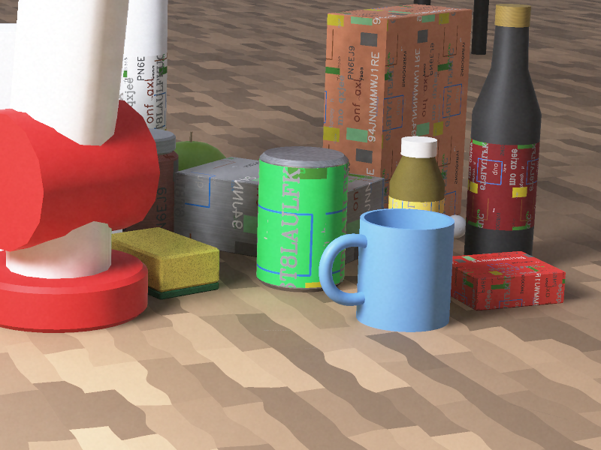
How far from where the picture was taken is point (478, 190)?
4.413 feet

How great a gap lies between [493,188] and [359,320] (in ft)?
0.69

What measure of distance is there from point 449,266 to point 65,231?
29.2 centimetres

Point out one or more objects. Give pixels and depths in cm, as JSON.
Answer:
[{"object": "mug", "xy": [397, 269], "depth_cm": 116.8}, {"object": "can", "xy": [300, 215], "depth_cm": 125.9}]

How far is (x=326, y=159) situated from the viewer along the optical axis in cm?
126.3

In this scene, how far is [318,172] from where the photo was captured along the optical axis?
1252 millimetres

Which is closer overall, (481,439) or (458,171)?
(481,439)

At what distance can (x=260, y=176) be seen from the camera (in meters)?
1.28

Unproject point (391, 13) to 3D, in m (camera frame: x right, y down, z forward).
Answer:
(0.086, -0.201, 1.468)

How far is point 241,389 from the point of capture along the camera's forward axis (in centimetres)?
104.0

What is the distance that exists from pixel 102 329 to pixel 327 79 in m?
0.41

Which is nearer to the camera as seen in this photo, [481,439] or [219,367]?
[481,439]

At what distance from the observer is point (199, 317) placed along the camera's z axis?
119.9 centimetres

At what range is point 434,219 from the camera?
4.003 feet

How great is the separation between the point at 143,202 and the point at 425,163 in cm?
24.9

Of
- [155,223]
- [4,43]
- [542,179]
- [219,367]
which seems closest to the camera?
[219,367]

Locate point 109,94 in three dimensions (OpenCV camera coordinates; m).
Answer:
(-0.141, -0.097, 1.146)

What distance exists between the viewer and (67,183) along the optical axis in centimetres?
112.7
